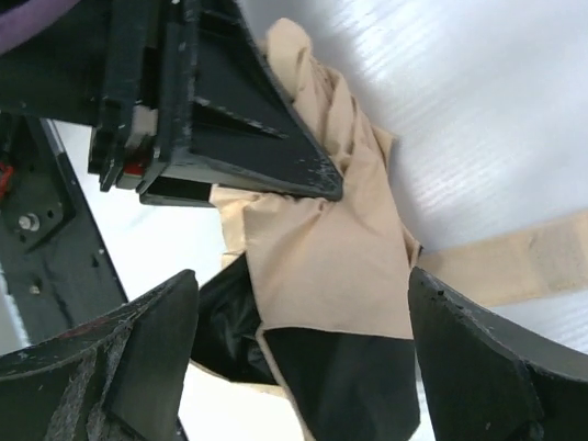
Estimate how far from the lens the tan strap at <535, 255> is. I need it in m. Answer: 0.183 m
Compute the depth difference, the spot at pixel <362, 271> minus the spot at pixel <425, 373>. I need it in m. Answer: 0.050 m
Identify the one closer to the camera: the spot at pixel <122, 387> or the spot at pixel <242, 270>. Answer: the spot at pixel <122, 387>
Compute the depth of the spot at pixel <234, 225> in camera coordinates. I need it in m. Answer: 0.181 m
